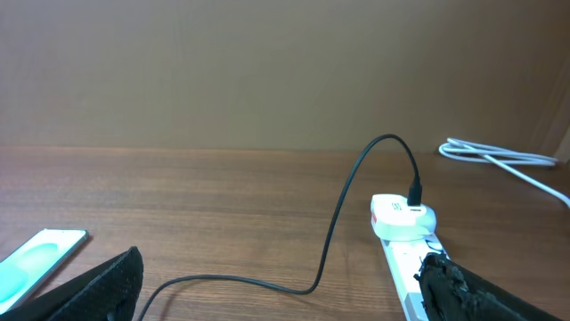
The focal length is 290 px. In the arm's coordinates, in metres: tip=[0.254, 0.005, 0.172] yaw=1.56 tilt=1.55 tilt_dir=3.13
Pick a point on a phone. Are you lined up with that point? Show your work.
Phone: pixel (30, 264)
Going straight down, the gripper lands: below the image
Offset right in the image ≈ -0.288 m
Offset up in the image ≈ 0.173 m
Image right, in the arm's axes = (cos(yaw), sin(yaw)) = (cos(1.56), sin(1.56)) = (0.011, 1.000)
Image up, in the arm's axes = (-sin(yaw), cos(yaw)) = (-1.000, 0.011)
Move = offset right · image right + offset up · image up = -0.288 · (0.011, 1.000) + 0.173 · (-1.000, 0.011) = (-0.176, -0.286) m
Goal = tip + move = (0.254, 0.005) + (-0.176, -0.286) = (0.078, -0.281) m
Length of the move = √((-0.176)² + (-0.286)²) = 0.336 m
Lined up (within 0.02 m)? 0.336 ≥ 0.02, so no
